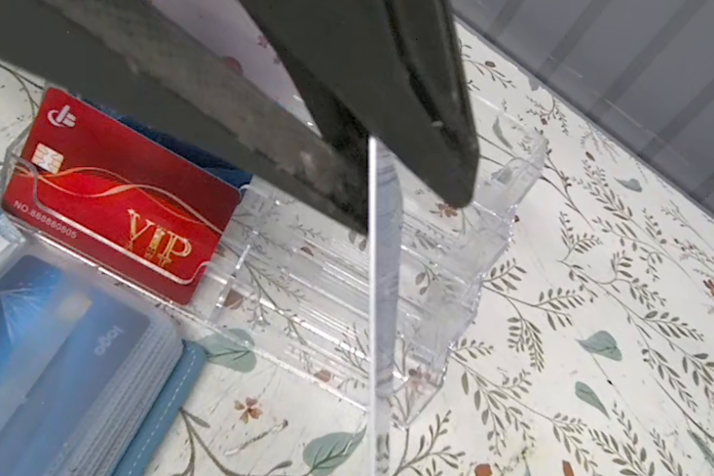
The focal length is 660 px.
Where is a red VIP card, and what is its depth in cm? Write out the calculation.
Position in the image: (127, 213)
Edges: (22, 145), (215, 253)
Size in the image = √((215 − 22)² + (253 − 145)²) = 221 px
Physical size ≈ 8.7 cm
Distance = focal length × physical size / size in the image = 660 × 8.7 / 221 = 26.0 cm
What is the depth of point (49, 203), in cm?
27.2
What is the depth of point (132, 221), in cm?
27.4
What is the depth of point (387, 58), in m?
0.08
